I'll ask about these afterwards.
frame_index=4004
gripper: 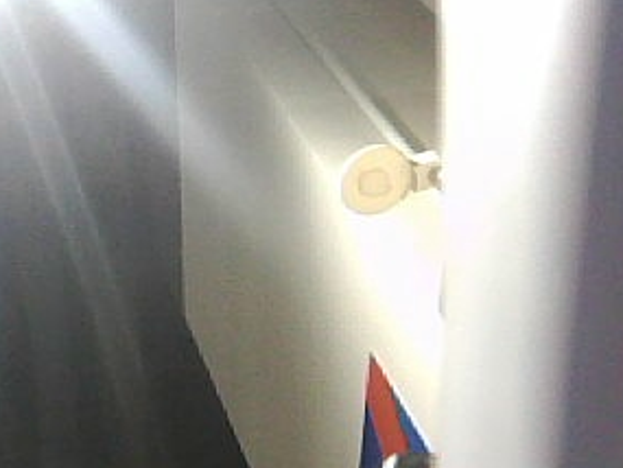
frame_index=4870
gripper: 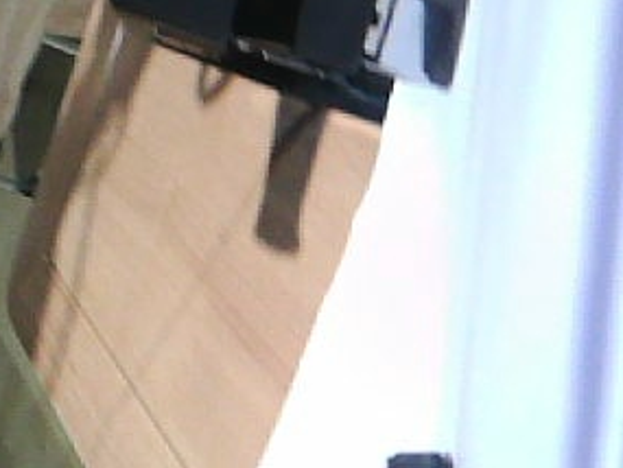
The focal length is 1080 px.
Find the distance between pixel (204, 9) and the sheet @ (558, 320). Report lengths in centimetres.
14.6 centimetres

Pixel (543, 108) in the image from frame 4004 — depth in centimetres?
6.9 centimetres

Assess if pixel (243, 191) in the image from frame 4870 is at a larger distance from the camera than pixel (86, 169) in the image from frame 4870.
no

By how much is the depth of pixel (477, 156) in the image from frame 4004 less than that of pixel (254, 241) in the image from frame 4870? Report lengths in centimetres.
26.4 centimetres

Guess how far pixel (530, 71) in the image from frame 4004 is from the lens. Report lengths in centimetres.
6.9 centimetres

